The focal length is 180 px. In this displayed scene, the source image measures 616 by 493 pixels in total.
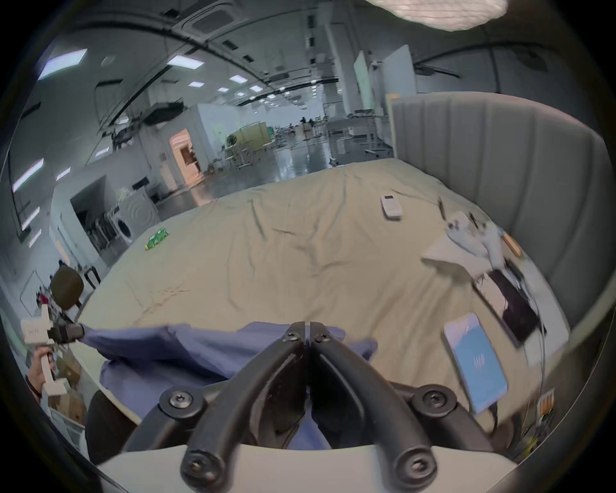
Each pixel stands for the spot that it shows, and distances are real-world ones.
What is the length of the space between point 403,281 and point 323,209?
1.185ft

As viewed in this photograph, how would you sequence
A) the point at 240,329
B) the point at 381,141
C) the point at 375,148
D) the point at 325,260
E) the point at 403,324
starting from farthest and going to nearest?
the point at 381,141
the point at 375,148
the point at 325,260
the point at 240,329
the point at 403,324

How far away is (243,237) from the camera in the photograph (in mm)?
566

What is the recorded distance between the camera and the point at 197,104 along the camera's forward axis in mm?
4509

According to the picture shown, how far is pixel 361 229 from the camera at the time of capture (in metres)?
0.453

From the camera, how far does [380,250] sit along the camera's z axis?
380mm

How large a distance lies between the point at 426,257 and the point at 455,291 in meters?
0.094

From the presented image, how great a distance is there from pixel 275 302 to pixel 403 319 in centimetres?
23.2

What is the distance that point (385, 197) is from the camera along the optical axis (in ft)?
1.795

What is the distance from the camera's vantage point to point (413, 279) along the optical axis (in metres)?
0.299

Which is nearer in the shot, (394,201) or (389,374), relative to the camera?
(389,374)

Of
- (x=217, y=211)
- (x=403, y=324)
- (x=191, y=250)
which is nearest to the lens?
(x=403, y=324)

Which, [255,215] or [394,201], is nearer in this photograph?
[394,201]

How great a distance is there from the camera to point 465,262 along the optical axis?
0.264 metres

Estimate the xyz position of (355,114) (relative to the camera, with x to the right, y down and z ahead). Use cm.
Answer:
(82.4, -233.0, 260.6)

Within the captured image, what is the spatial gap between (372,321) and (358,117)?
329.0cm

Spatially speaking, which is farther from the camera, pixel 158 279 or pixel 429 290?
pixel 158 279

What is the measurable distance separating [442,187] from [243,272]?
2.267 feet

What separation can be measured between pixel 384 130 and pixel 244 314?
423.1cm

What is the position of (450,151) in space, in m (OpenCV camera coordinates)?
(0.479, -0.321, 0.432)

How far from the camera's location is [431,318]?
232mm

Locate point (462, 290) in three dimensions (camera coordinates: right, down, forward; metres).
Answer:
(0.278, 0.079, 0.244)

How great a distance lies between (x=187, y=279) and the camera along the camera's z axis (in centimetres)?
45.9
